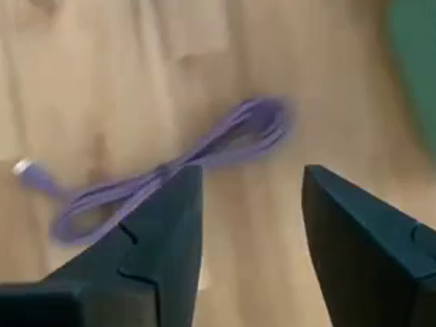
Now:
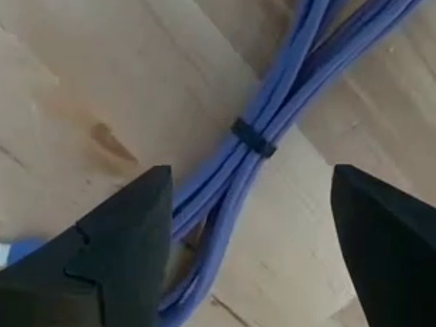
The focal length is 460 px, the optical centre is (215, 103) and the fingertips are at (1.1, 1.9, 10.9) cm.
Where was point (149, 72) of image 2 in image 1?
[137, 124]
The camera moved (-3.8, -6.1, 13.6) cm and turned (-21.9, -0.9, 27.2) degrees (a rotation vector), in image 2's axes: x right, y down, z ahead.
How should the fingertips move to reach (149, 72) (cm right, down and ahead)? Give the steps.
Same point in image 1: (137, 124)
Lens distortion: small
Without the rotation = (137, 124) rotated by (21.9, 0.9, -27.2) degrees = (118, -16)
Parallax in y = -16 - 72 = -88 px
Pixels from centre = -16 - 103 = -119 px
Depth = (focal length * move down - pixels from centre * move ahead) / parallax = (460 * (-6.1) - (-119) * 13.6) / (-88) = (-2806 - (-1618.4)) / (-88) = -1187.6 / (-88) = 13.5 cm
Right of the camera = (x - centre x) * depth / focal length = (149 - 215) * 13.5 / 460 = -1.9 cm
Down from the camera = (y - centre y) * depth / focal length = (72 - 103) * 13.5 / 460 = -0.9 cm
Offset = (right, down, depth) - fingertips = (-1.9, -0.9, 13.5) - (1.1, 1.9, 10.9) = (-3.0, -2.8, 2.6) cm
Between the fingers? no
